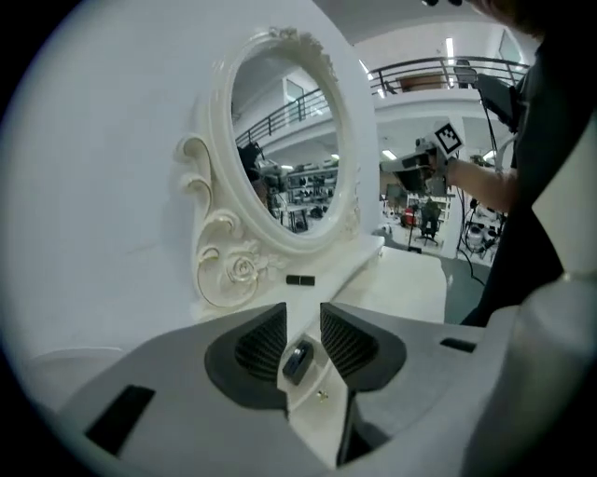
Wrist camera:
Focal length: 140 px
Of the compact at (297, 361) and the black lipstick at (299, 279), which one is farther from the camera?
black lipstick
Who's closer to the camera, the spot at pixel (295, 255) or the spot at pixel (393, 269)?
spot at pixel (295, 255)
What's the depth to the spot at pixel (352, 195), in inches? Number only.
21.2
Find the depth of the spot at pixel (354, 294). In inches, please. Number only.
16.8
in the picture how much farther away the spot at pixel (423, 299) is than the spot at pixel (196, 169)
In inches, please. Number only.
7.2
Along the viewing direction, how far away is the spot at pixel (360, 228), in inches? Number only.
27.9
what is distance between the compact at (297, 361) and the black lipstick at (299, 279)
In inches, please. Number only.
7.4
